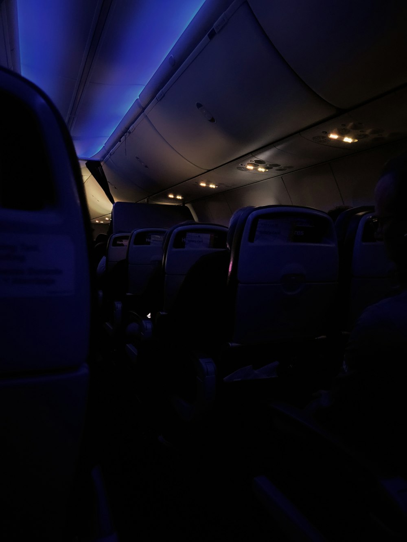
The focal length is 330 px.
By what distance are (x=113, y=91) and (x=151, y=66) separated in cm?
128

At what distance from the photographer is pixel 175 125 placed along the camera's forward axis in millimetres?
5637

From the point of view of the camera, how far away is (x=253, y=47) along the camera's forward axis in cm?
323

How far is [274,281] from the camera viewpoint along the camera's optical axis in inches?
66.5

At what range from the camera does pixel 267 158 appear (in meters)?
5.27

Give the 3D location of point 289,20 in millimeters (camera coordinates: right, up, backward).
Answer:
(705, 2054, -2740)

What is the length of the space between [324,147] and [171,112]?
8.05 feet

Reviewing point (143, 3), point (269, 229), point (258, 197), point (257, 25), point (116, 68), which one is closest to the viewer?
point (269, 229)

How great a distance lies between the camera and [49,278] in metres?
0.67

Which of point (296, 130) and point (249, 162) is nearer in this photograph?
point (296, 130)

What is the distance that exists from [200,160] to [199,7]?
8.03 feet

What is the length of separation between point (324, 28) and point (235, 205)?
6146 mm

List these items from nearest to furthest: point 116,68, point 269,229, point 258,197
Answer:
point 269,229
point 116,68
point 258,197

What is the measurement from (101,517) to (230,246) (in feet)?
4.07

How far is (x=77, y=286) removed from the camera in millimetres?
700

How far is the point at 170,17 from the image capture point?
4070 millimetres

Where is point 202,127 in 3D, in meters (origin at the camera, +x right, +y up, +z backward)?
(-0.02, 2.20, -5.13)

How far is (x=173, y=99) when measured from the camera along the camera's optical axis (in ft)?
16.5

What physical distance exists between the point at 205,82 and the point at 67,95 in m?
3.63

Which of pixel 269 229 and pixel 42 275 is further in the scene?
pixel 269 229

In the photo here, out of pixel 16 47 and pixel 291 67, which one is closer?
pixel 291 67

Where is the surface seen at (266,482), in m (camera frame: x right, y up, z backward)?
(0.22, -0.74, -1.17)

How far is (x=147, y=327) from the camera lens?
102 inches
